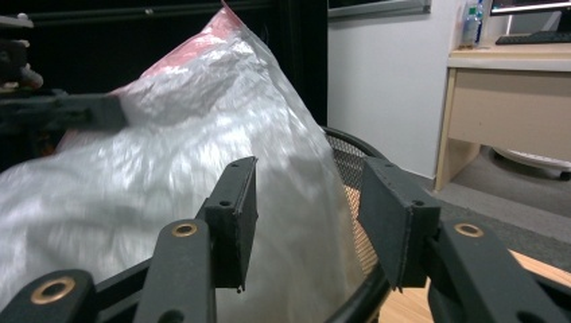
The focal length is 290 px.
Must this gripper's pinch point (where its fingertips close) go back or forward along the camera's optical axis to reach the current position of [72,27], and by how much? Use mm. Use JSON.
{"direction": "forward", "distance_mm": 954}

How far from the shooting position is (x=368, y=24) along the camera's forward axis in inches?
60.42

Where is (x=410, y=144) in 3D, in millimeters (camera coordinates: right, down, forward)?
(697, -93, 1625)

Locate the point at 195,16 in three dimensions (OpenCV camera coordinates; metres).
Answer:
(-0.414, -0.675, 1.358)

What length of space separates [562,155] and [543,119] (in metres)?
0.164

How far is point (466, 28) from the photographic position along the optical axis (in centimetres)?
128.8

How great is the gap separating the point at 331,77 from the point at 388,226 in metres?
1.844

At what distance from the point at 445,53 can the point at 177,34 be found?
1222 mm

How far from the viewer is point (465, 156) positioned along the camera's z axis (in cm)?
175.3

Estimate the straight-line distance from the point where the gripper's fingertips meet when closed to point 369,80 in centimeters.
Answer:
167.3

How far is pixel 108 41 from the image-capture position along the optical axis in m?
1.156

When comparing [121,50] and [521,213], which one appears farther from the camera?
[521,213]

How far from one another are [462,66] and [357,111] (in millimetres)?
617

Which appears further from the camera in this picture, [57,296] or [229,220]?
[229,220]

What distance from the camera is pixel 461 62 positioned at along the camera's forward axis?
1284 mm

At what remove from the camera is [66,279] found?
0.190 feet

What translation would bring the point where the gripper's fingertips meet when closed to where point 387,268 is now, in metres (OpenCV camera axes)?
(0.022, 0.025, -0.026)

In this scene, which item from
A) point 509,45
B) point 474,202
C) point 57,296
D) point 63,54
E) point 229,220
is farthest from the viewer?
point 474,202

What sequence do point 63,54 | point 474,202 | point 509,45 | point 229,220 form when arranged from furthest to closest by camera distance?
point 474,202
point 509,45
point 63,54
point 229,220

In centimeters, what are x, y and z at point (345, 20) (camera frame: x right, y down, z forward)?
(33.7, -78.1, 161.8)

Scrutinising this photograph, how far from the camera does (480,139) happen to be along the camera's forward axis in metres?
1.372

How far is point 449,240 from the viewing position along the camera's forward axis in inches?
2.65

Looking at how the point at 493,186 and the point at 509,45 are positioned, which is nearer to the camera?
the point at 509,45

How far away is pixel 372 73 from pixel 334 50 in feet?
0.927

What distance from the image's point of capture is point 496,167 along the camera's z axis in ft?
5.745

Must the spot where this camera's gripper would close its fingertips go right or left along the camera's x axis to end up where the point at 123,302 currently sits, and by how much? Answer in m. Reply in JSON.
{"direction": "left", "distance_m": 0.045}

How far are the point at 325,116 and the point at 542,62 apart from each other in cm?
97.4
